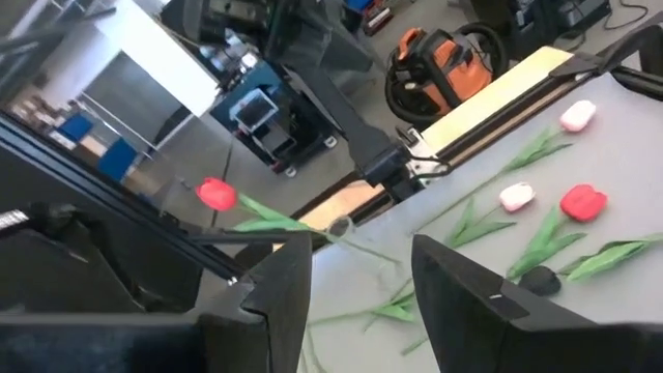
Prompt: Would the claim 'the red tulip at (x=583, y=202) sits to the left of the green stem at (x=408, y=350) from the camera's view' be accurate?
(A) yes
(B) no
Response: (B) no

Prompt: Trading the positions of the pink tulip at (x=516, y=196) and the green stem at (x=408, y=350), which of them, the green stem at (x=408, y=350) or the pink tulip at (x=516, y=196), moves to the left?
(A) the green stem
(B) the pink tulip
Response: (B) the pink tulip

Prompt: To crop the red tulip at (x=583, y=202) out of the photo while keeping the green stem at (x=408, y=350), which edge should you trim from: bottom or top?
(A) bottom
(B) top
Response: (B) top

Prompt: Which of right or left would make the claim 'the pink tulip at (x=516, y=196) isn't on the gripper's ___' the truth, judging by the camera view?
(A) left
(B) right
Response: (A) left

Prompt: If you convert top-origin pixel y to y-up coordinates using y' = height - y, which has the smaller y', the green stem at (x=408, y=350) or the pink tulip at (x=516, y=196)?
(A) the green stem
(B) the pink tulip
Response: (A) the green stem

